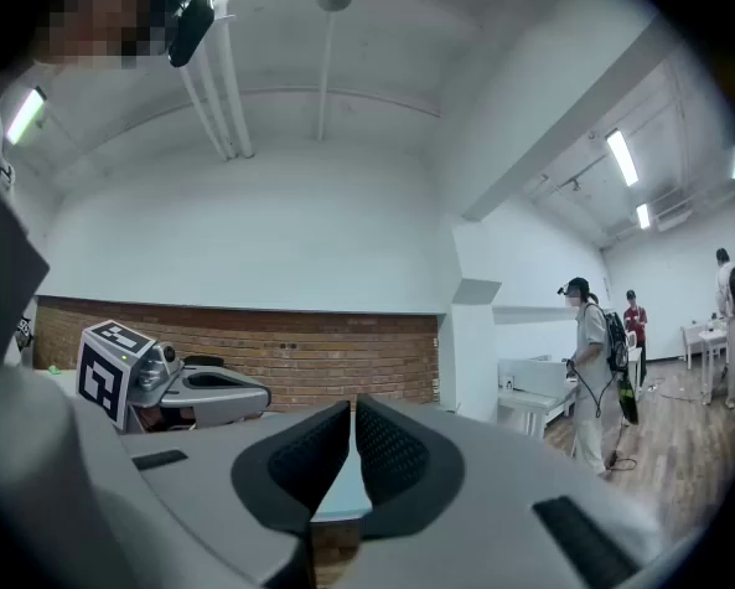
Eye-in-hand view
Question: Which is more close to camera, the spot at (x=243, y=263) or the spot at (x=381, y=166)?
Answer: The spot at (x=243, y=263).

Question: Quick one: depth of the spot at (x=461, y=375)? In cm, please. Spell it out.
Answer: One hundred fourteen centimetres.

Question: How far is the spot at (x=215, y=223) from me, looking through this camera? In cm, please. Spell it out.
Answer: One hundred five centimetres.

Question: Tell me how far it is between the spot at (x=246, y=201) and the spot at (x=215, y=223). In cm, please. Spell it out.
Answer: Twenty-eight centimetres.

